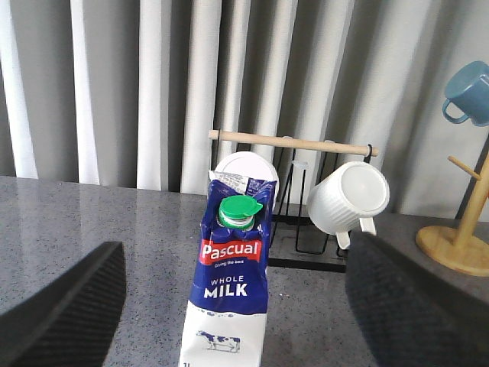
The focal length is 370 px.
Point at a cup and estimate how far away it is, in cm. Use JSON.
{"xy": [347, 200], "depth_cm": 46.8}
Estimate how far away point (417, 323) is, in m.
0.076
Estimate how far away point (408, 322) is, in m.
0.079
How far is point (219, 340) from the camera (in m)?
0.324
